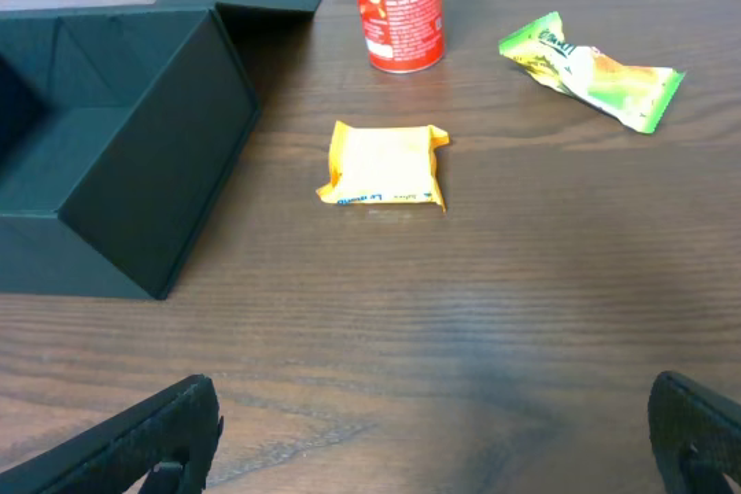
the yellow-green snack packet at pixel column 630, row 91 depth (centimeters): 30.1
the yellow-green snack packet at pixel column 630, row 91 left or right of hand: right
the yellow snack packet at pixel column 383, row 162 side relative to gripper (left/right): left
